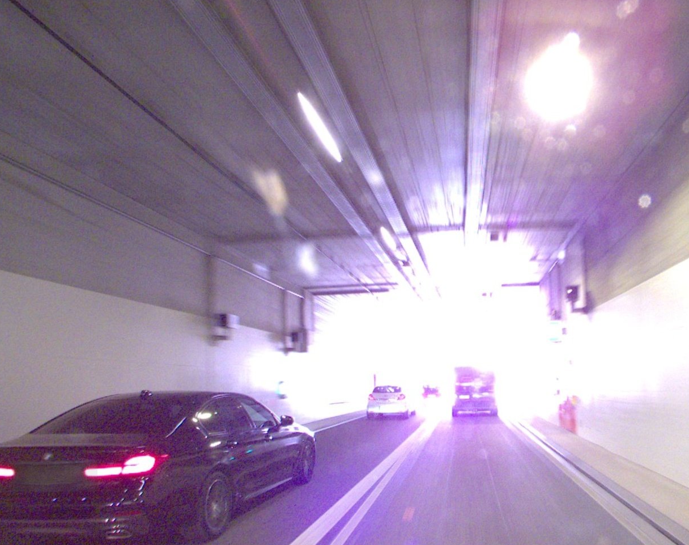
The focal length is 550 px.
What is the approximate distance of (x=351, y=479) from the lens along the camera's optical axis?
834cm

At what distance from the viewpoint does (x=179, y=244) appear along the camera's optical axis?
42.7 ft

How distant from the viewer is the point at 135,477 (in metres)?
4.32

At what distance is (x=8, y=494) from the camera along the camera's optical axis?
4193 mm

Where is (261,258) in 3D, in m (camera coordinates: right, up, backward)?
(-2.14, 0.27, -16.26)

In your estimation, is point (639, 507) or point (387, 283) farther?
point (387, 283)

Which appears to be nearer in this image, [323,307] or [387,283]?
[387,283]

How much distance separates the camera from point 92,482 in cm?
426

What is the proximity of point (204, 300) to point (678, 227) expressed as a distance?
10.3 meters

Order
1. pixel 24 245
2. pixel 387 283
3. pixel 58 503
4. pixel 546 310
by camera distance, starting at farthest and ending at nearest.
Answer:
pixel 387 283 > pixel 546 310 > pixel 24 245 > pixel 58 503

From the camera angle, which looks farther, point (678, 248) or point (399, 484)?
point (399, 484)

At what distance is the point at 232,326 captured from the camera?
1389 centimetres

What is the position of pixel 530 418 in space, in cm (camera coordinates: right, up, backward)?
(677, -517, -1874)

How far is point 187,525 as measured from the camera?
502cm

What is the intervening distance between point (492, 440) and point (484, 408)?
30.6ft

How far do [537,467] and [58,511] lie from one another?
22.6 feet

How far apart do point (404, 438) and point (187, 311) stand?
605 centimetres

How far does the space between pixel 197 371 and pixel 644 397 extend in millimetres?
9475

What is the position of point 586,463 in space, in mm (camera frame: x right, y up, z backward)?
(4076, -3142, -8370)

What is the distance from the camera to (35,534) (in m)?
4.17

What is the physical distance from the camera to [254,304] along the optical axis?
54.3ft

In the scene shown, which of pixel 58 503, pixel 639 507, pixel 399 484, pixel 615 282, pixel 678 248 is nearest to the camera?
pixel 58 503

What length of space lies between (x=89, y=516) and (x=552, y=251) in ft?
44.9
